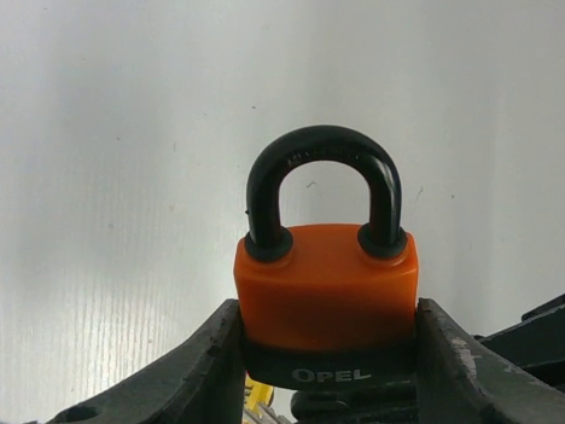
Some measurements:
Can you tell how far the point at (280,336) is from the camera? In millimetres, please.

The camera is 125 mm from the point at (280,336).

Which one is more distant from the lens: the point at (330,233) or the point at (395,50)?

That would be the point at (395,50).

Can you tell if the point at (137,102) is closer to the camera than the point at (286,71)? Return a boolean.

True

